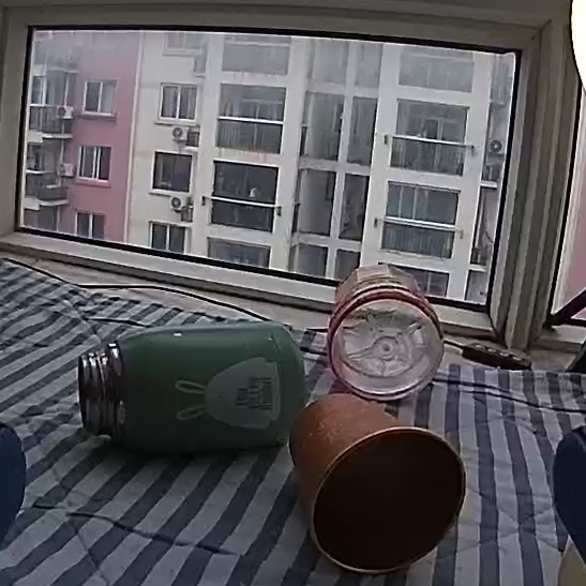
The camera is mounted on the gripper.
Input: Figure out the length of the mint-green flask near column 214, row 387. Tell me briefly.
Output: Best guess, 12.9 cm.
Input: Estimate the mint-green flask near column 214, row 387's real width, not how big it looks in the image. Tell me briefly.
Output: Just about 7.2 cm.
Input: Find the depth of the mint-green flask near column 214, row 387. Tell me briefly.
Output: Roughly 35.7 cm.
